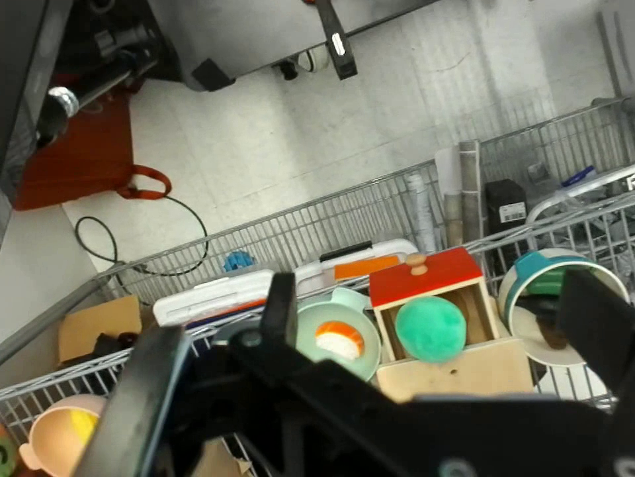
What's the distance between pixel (169, 159) and the slice at (339, 340)? No need to be exact. Approximately 88 centimetres.
What's the distance between the pale green pot at (306, 332) and the green ball at (430, 328)? No need to be exact. Approximately 18 centimetres.
What's the distance between pixel (38, 272) and pixel (585, 285)? No need to be exact. Approximately 127 centimetres.
What's the distance between pixel (303, 99) and pixel (264, 199)? No need to be exact. Approximately 28 centimetres.
